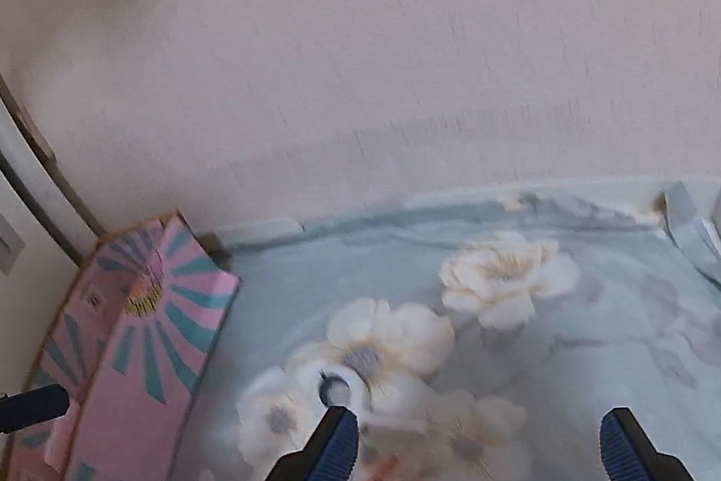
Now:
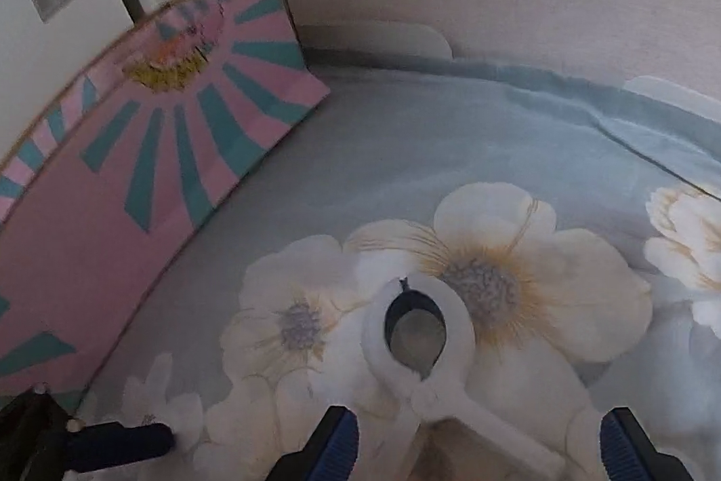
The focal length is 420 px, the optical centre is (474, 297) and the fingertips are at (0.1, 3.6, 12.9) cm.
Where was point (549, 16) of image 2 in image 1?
[345, 183]
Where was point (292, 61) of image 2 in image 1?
[208, 268]
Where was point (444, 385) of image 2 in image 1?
[359, 414]
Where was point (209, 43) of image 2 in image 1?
[159, 275]
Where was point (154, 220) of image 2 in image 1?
[166, 395]
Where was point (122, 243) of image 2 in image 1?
[151, 415]
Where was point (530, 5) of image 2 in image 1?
[332, 183]
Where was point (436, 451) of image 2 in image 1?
[366, 445]
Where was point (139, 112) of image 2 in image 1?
[136, 332]
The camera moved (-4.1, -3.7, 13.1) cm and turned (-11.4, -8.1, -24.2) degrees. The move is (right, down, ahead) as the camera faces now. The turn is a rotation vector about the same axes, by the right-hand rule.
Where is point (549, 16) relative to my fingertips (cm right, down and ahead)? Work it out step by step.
Match in image 1: (345, 183)
Lens distortion: too large to triangulate
Depth by eye ~ 18.0 cm
Right of the camera ~ 3.9 cm
Down from the camera ~ -14.6 cm
From the fingertips = (right, down, depth) - fingertips = (3.9, -14.6, 18.0) - (0.1, 3.6, 12.9) = (3.8, -18.2, 5.1) cm
Would the fingertips close on that exact spot? no
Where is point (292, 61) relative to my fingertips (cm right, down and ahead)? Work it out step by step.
Match in image 1: (208, 268)
Lens distortion: too large to triangulate
Depth by eye ~ 21.7 cm
Right of the camera ~ -11.6 cm
Down from the camera ~ -15.0 cm
From the fingertips = (right, down, depth) - fingertips = (-11.6, -15.0, 21.7) - (0.1, 3.6, 12.9) = (-11.7, -18.6, 8.8) cm
Would the fingertips close on that exact spot? no
